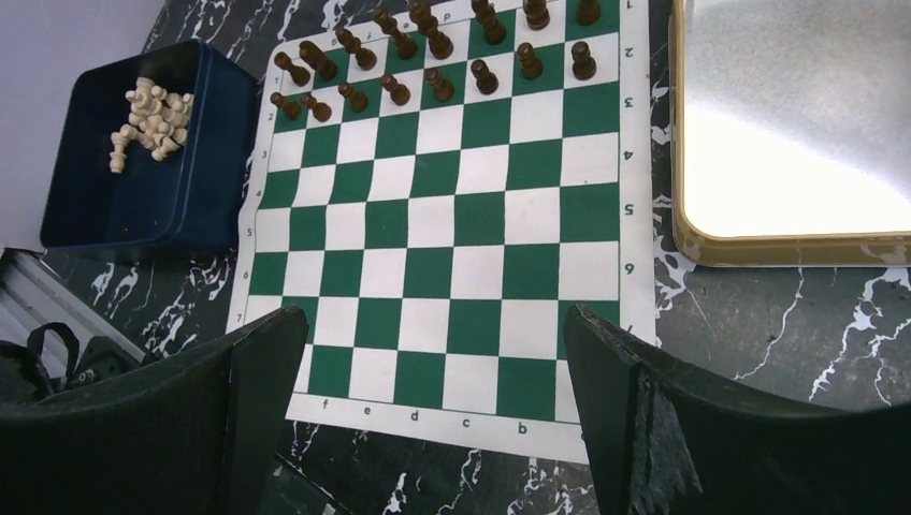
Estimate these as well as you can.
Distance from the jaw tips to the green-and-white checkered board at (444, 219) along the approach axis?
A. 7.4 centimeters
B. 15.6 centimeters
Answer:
B
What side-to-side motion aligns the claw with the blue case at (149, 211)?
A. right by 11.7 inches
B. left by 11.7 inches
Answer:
B
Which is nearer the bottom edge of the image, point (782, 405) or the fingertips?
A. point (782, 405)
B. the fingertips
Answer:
A
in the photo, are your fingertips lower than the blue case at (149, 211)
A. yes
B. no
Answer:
A
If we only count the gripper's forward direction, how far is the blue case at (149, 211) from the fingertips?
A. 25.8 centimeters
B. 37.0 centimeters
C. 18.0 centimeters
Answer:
A
